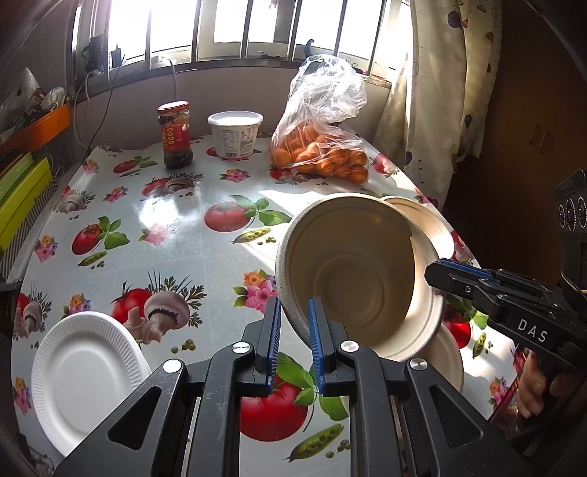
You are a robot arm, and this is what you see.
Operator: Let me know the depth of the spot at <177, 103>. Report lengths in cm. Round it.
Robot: 33 cm.
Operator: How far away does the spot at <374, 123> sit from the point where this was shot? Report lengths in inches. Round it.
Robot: 27 in.
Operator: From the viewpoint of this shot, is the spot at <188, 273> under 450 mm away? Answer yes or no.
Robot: Yes.
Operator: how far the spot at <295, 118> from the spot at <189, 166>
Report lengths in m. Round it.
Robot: 0.24 m.
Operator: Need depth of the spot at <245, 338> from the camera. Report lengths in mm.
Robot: 88 mm.
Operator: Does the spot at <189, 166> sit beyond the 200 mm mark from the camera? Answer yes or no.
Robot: Yes.
